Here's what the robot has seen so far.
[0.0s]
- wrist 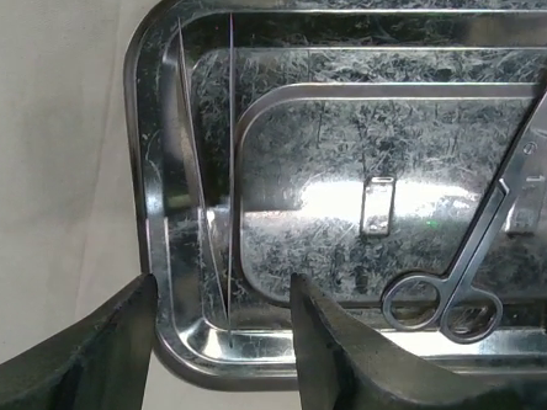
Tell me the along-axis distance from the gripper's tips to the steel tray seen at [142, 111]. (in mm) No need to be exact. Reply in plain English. Roughly 56 mm.
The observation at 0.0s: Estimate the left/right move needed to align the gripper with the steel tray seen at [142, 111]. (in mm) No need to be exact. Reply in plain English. It's 30 mm left.
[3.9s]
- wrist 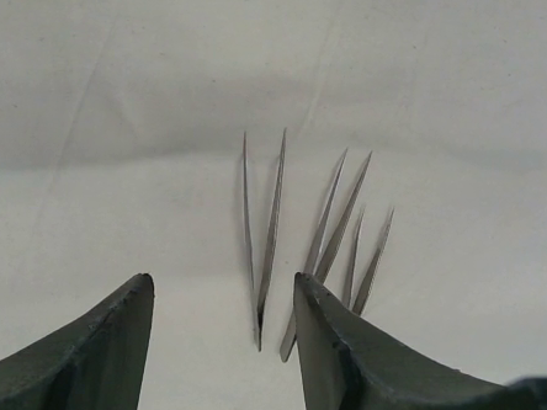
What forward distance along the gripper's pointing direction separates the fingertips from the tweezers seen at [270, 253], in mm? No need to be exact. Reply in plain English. Roughly 63 mm ahead of the tips.
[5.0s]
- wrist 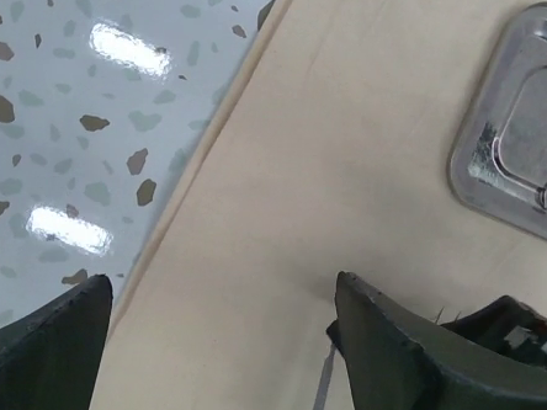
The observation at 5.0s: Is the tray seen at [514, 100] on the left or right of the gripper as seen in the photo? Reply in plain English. For the tray seen at [514, 100], it's right.
